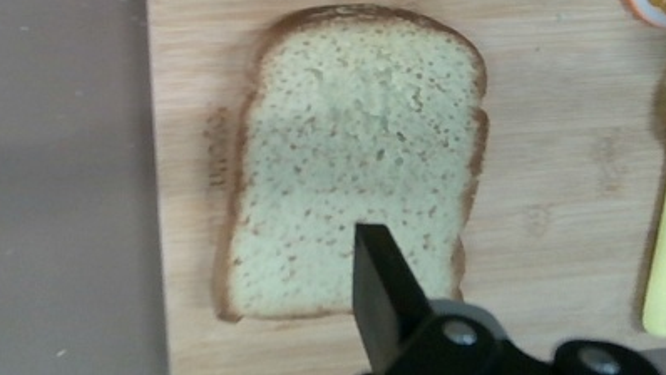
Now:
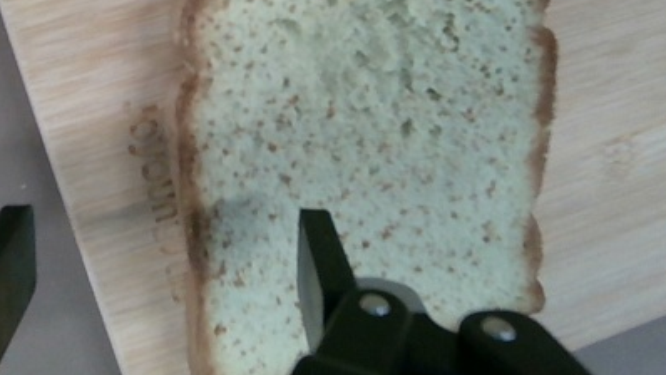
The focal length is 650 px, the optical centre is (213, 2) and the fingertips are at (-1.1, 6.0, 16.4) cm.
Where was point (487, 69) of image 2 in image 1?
[439, 128]
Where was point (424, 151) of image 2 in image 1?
[389, 173]
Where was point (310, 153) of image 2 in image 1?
[315, 156]
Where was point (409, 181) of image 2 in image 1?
[377, 191]
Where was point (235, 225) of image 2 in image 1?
[261, 192]
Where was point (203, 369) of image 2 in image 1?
[221, 287]
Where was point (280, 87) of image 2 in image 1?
[304, 110]
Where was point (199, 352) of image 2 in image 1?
[221, 275]
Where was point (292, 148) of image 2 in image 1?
[305, 150]
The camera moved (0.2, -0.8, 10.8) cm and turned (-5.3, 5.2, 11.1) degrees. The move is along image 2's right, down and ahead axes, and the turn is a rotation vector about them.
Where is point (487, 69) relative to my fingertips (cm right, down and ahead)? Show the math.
Same point in image 1: (439, 128)
Lens distortion: small
With the camera's turn undone = (439, 128) rotated by (5.3, -5.2, -11.1) degrees = (386, 26)
Disparity in x = 386 - 487 = -101 px
Pixels from centre = 386 - 213 = 173 px
Depth = (focal length · move right - pixels from centre · move ahead) / disparity = (650 · 0.2 - 173 · 10.8) / (-101) = (130 - 1868.4) / (-101) = -1738.4 / (-101) = 17.2 cm
Right of the camera = (x - centre x) · depth / focal length = (487 - 213) · 17.2 / 650 = 7.3 cm
Down from the camera = (y - centre y) · depth / focal length = (69 - 2) · 17.2 / 650 = 1.8 cm
From the fingertips = (right, down, depth) - fingertips = (7.3, 1.8, 17.2) - (-1.1, 6.0, 16.4) = (8.4, -4.2, 0.8) cm
Between the fingers? no
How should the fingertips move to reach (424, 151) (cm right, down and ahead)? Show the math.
Same point in image 1: (389, 173)
Lens distortion: small
With the camera's turn undone = (389, 173) rotated by (5.3, -5.2, -11.1) degrees = (347, 78)
Disparity in x = 347 - 424 = -77 px
Pixels from centre = 347 - 213 = 134 px
Depth = (focal length · move right - pixels from centre · move ahead) / disparity = (650 · 0.2 - 134 · 10.8) / (-77) = (130 - 1447.2) / (-77) = -1317.2 / (-77) = 17.1 cm
Right of the camera = (x - centre x) · depth / focal length = (424 - 213) · 17.1 / 650 = 5.6 cm
Down from the camera = (y - centre y) · depth / focal length = (151 - 2) · 17.1 / 650 = 3.9 cm
From the fingertips = (right, down, depth) - fingertips = (5.6, 3.9, 17.1) - (-1.1, 6.0, 16.4) = (6.7, -2.1, 0.7) cm
Between the fingers? no
